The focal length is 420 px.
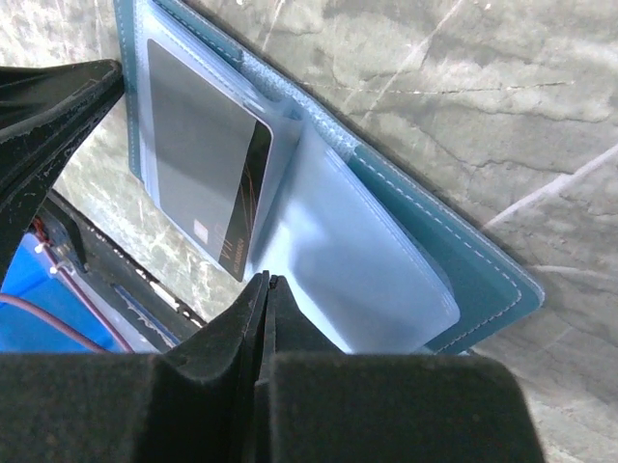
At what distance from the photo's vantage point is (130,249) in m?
0.29

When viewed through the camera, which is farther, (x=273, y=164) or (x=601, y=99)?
(x=273, y=164)

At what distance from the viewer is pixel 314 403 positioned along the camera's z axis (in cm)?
3.1

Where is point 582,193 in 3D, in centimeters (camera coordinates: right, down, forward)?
(5.5, -0.8, 8.8)

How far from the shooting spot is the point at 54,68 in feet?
0.52

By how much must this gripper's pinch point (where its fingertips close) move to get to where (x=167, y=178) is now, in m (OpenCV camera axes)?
(-0.044, -0.039, 0.020)

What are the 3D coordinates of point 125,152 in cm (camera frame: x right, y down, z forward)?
(-9.6, -4.1, 21.3)

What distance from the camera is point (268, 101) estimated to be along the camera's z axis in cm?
11.4

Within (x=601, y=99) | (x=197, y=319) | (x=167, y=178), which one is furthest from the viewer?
(x=197, y=319)

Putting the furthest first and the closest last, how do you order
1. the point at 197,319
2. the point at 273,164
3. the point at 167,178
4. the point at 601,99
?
the point at 197,319 → the point at 167,178 → the point at 273,164 → the point at 601,99

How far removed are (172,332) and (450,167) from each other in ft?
0.95

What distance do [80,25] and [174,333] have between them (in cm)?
23.7

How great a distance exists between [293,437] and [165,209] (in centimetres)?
17.0

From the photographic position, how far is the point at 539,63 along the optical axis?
80 mm

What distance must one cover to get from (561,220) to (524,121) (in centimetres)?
2.4

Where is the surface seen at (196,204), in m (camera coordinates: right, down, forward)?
(-0.045, -0.010, 0.163)

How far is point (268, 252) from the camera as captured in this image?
0.16 m

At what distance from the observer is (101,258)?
13.88 inches

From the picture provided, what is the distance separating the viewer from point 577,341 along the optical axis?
107 millimetres

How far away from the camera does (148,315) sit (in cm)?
35.0

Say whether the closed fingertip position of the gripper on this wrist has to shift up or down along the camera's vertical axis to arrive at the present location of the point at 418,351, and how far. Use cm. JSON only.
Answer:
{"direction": "down", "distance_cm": 2.0}

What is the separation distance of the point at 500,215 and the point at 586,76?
35mm

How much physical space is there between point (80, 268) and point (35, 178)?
0.28 metres

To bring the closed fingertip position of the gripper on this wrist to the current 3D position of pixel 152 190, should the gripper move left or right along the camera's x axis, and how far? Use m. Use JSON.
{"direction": "left", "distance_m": 0.056}

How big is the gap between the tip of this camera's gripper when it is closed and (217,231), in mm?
32

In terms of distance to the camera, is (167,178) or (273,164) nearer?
(273,164)

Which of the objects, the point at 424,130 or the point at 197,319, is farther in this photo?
the point at 197,319
